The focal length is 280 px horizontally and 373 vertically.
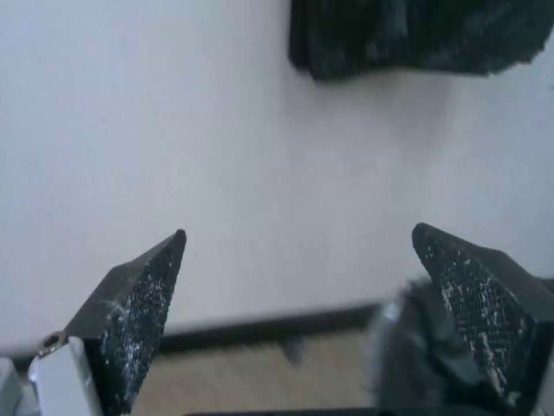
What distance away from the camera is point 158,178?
16.15 inches

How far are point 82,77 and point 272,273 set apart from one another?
1.199 ft

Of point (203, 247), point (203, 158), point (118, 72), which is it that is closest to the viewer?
point (118, 72)

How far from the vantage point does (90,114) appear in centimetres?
35.2

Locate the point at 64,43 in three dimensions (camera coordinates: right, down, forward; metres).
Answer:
(-0.238, -0.142, 0.313)

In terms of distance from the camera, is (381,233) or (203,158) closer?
(203,158)

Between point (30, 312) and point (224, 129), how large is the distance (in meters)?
0.422

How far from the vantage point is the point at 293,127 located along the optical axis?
422mm

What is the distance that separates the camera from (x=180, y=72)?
0.348m

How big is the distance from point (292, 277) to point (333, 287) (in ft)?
0.293

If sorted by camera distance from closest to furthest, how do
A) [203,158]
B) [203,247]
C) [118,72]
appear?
[118,72] < [203,158] < [203,247]

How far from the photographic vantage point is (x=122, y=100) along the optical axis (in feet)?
1.150

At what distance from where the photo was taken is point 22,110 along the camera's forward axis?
338 millimetres

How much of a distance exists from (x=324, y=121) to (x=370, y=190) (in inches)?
5.27

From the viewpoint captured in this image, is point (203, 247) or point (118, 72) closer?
point (118, 72)

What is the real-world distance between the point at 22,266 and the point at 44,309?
7.5 cm

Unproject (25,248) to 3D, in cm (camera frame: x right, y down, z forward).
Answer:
(-38.5, 4.2, 42.7)

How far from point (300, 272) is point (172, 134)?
298mm

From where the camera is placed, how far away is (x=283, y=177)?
45.4 centimetres

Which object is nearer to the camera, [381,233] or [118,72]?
[118,72]

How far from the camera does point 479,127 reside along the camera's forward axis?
1.522 ft

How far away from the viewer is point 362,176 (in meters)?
0.477

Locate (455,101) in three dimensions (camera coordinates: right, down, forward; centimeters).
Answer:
(28.2, -13.0, 43.9)
